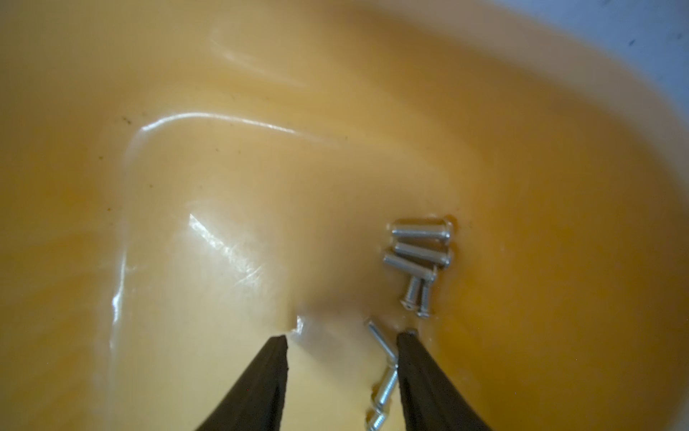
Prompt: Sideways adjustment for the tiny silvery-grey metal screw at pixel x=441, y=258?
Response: Right by 0.042 metres

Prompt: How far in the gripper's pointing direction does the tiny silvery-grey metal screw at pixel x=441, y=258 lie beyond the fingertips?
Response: 0.022 metres

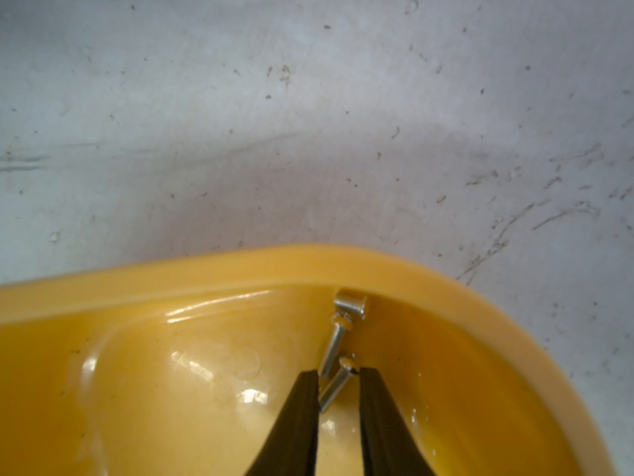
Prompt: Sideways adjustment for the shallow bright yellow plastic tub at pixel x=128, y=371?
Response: Left by 0.084 metres

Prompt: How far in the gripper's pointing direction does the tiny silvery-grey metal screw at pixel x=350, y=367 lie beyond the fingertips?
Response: 0.007 metres

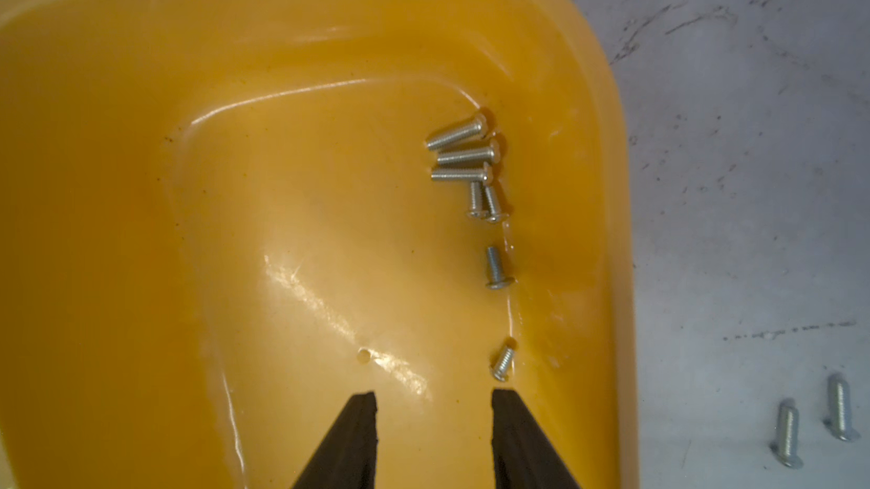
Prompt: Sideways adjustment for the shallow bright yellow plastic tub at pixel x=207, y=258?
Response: Left by 0.094 metres

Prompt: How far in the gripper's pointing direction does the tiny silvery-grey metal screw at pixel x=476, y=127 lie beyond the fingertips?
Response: 0.071 metres

